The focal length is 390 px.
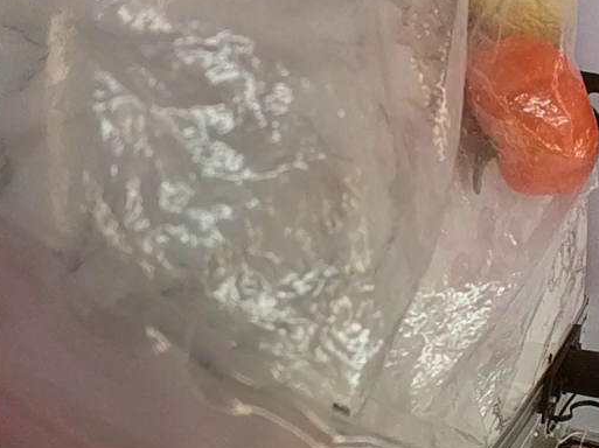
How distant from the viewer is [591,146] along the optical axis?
0.153 m

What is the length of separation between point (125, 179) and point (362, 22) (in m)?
0.110

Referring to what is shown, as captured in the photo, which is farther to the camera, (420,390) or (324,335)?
(420,390)

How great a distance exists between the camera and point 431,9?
17.7 cm

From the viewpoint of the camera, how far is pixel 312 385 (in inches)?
5.00

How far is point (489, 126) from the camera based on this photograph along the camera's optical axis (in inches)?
6.46

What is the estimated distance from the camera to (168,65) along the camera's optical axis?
0.300 feet

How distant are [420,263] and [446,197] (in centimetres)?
3.8

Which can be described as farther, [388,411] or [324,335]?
[388,411]

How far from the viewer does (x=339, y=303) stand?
0.441ft

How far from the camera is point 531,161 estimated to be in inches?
6.20

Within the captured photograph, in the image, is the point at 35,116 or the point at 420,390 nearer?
the point at 35,116

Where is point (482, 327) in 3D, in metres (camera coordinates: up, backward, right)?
(-0.064, -0.221, 0.114)

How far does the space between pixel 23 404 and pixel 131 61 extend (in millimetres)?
86

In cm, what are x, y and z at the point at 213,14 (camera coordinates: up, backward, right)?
(5.9, -9.9, -2.4)

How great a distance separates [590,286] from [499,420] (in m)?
0.469

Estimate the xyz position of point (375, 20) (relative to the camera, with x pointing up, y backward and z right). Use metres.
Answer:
(0.084, -0.146, 0.031)

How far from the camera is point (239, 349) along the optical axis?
0.354 feet

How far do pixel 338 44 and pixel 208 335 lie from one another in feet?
0.348

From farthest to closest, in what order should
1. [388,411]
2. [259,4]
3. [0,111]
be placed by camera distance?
[388,411] → [259,4] → [0,111]

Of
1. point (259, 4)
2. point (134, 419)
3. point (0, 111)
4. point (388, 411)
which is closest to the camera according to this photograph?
point (0, 111)

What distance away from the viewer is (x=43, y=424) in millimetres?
71

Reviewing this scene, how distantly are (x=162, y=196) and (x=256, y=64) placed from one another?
48mm
